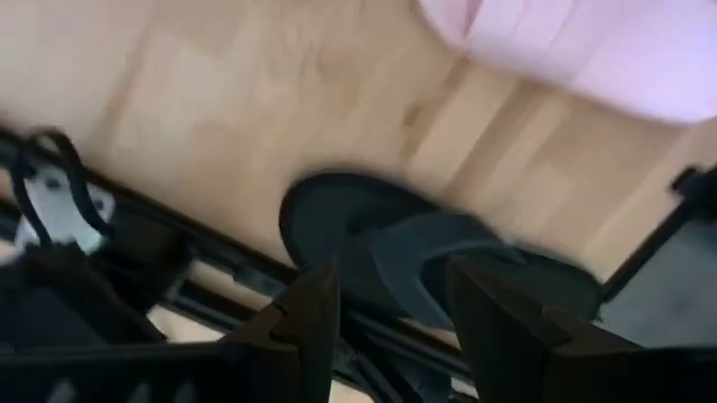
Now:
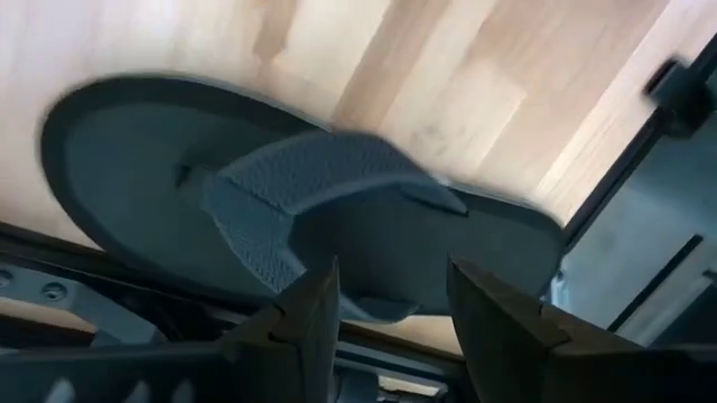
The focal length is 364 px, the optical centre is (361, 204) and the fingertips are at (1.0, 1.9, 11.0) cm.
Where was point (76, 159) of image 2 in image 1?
[298, 219]
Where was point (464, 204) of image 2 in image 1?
[525, 260]
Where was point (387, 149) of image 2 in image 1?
[475, 224]
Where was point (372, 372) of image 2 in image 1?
[445, 373]
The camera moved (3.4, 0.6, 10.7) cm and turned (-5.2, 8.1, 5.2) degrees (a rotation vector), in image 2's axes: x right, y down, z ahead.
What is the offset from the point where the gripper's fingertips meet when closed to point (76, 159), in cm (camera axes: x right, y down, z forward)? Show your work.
Same point in image 1: (298, 219)
Lens distortion: small
Corrected for the turn = (298, 219) rotated by (5.2, -8.1, -5.2) degrees = (244, 194)
Parallax in x = 244 − 76 = 168 px
Pixels from centre = 244 − 361 = -117 px
Depth = (focal length × move right − pixels from centre × move ahead) / parallax = (364 × 3.4 − (-117) × 10.7) / 168 = (1237.6 − (-1251.9)) / 168 = 2489.5 / 168 = 14.8 cm
Right of the camera ≈ -11.8 cm
Down from the camera ≈ -1.9 cm
Offset = (right, down, depth) − fingertips = (-11.8, -1.9, 14.8) − (1.0, 1.9, 11.0) = (-12.8, -3.8, 3.8) cm
Between the fingers? no
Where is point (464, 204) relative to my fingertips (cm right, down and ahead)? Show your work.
Same point in image 1: (525, 260)
Lens distortion: small
Corrected for the turn = (525, 260) rotated by (5.2, -8.1, -5.2) degrees = (468, 213)
Parallax in y = 213 − 204 = 9 px, too small to triangulate
Depth by eye ≈ 20.1 cm
Right of the camera = (x − centre x) × depth / focal length = (464 − 361) × 20.1 / 364 = 5.7 cm
Down from the camera = (y − centre y) × depth / focal length = (204 − 204) × 20.1 / 364 = 0.0 cm
Offset = (right, down, depth) − fingertips = (5.7, 0.0, 20.1) − (1.0, 1.9, 11.0) = (4.7, -1.9, 9.1) cm
Between the fingers? no
